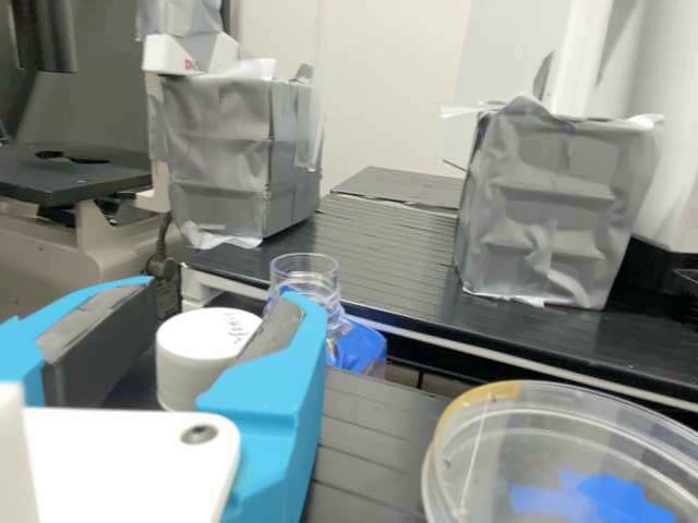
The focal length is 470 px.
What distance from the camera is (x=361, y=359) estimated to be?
0.234 meters

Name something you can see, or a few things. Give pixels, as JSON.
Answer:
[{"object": "white cap", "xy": [195, 347]}]

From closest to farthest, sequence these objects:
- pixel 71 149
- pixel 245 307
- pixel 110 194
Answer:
1. pixel 245 307
2. pixel 110 194
3. pixel 71 149

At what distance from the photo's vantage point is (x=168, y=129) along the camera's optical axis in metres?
0.359

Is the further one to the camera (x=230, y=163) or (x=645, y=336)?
(x=230, y=163)

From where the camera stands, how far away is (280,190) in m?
0.365

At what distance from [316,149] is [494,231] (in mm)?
130

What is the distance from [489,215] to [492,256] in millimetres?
27

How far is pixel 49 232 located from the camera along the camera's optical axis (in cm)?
43.3

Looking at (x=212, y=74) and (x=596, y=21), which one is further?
(x=212, y=74)

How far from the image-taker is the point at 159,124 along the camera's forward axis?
36.9 cm

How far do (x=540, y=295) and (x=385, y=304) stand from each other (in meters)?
0.104

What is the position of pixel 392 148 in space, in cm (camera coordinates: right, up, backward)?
(8.7, 25.6, -107.8)

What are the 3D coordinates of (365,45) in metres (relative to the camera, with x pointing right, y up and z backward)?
(0.027, 0.468, -1.033)

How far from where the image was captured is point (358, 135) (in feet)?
3.592

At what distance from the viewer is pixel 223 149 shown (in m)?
0.348

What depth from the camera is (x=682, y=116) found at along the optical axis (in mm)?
287

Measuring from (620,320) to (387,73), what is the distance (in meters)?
0.869
